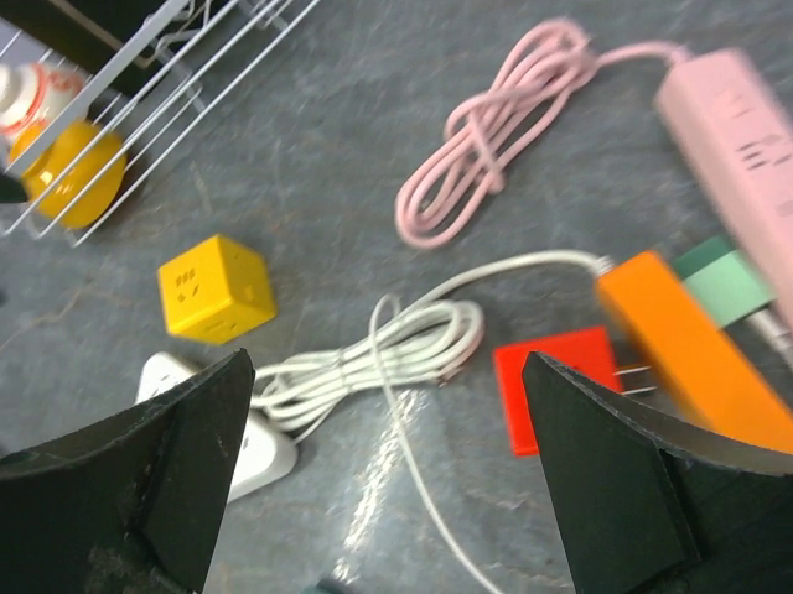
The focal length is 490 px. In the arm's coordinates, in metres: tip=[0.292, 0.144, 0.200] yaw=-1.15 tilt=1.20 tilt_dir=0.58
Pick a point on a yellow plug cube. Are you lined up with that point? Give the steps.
Yellow plug cube: pixel (216, 293)
Going straight down, the gripper lands at: (494, 410)
Error right in the picture ≈ -0.182 m
Error up in the picture ≈ 0.083 m
Picture right, in the arm's axes = (cos(yaw), sin(yaw)) = (cos(-1.15), sin(-1.15)) = (0.408, -0.913)
Picture up, in the arm's axes = (-sin(yaw), cos(yaw)) = (0.913, 0.408)
Move = error right × picture right + error up × picture up = -0.182 × (0.408, -0.913) + 0.083 × (0.913, 0.408) = (0.002, 0.200) m
Target = tip + move = (0.292, 0.144) + (0.002, 0.200) = (0.294, 0.344) m
Distance to move = √(0.002² + 0.200²) = 0.200 m
Lined up (within 0.02 m)? 0.200 ≥ 0.02, so no
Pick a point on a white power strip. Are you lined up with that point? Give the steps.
White power strip: pixel (268, 452)
Going straight down, the gripper lands at: (494, 410)
Error right in the picture ≈ -0.148 m
Error up in the picture ≈ -0.026 m
Picture right, in the arm's axes = (cos(yaw), sin(yaw)) = (cos(-1.15), sin(-1.15)) = (0.408, -0.913)
Picture up, in the arm's axes = (-sin(yaw), cos(yaw)) = (0.913, 0.408)
Move = error right × picture right + error up × picture up = -0.148 × (0.408, -0.913) + (-0.026) × (0.913, 0.408) = (-0.084, 0.125) m
Target = tip + move = (0.292, 0.144) + (-0.084, 0.125) = (0.208, 0.269) m
Distance to move = √((-0.084)² + 0.125²) = 0.151 m
Lined up (within 0.02 m)? 0.151 ≥ 0.02, so no
